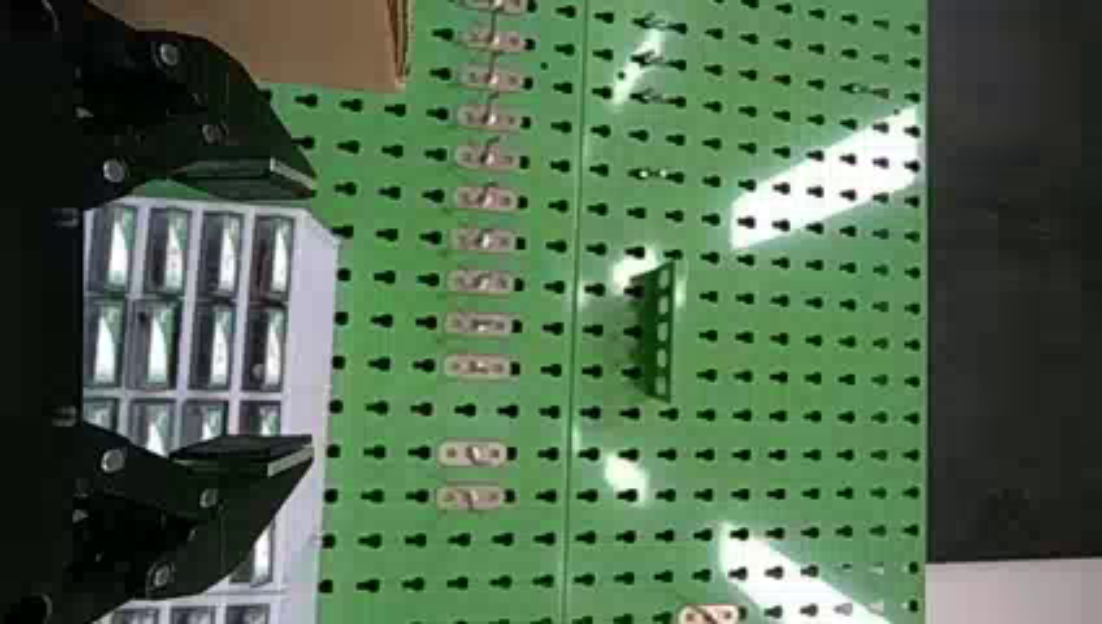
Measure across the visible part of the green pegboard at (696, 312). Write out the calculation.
Actual span ≈ 85.1 cm
Opposite edges: (341, 312), (923, 312)
Span in pixels = 923 − 341 = 582 px
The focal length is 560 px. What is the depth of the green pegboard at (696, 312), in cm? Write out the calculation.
Depth = focal length × actual span / span in pixels = 560 × 85.1 / 582 = 81.9 cm
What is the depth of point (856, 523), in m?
0.82
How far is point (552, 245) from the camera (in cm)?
77.5
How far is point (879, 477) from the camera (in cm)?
82.6
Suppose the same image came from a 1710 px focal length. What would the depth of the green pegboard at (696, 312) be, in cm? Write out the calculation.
Depth = focal length × actual span / span in pixels = 1710 × 85.1 / 582 = 250.0 cm
